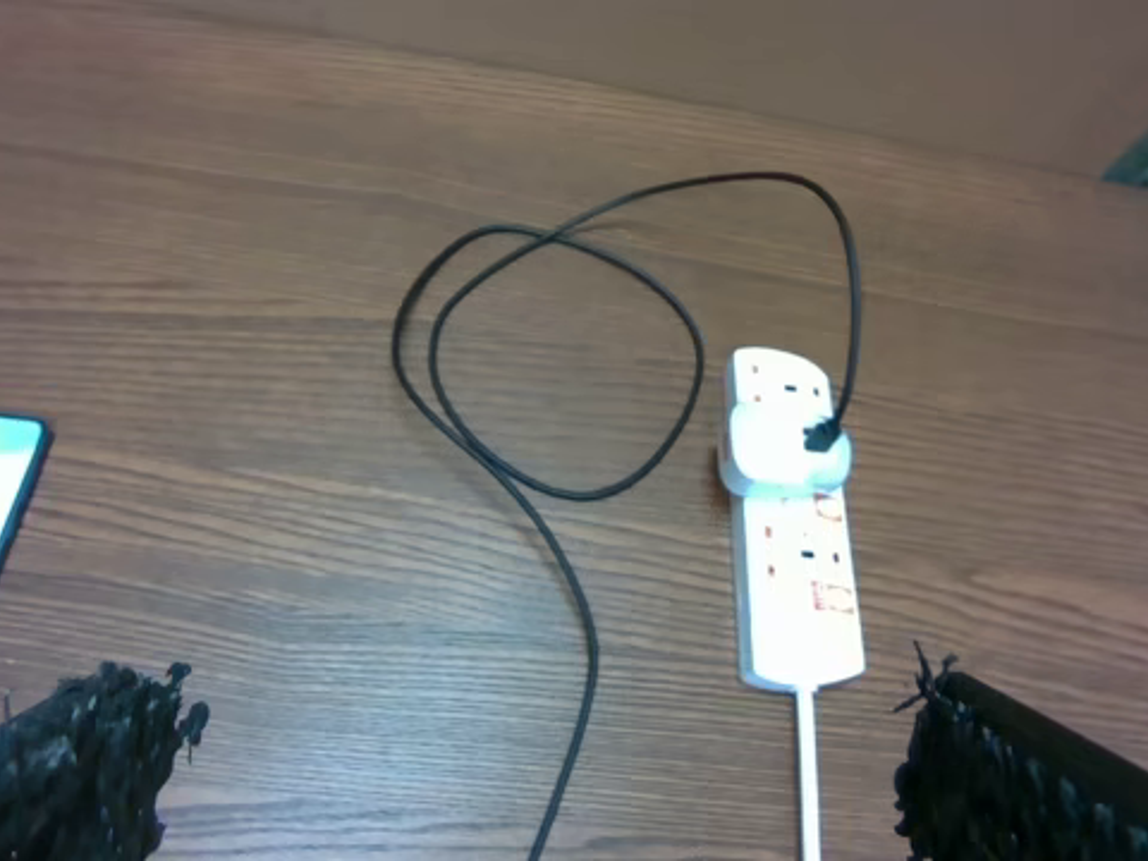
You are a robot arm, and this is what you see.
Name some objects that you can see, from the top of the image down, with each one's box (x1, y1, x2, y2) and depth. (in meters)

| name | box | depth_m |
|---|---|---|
| white power adapter | [720, 347, 866, 861] | 0.418 |
| white power strip | [732, 490, 866, 691] | 0.418 |

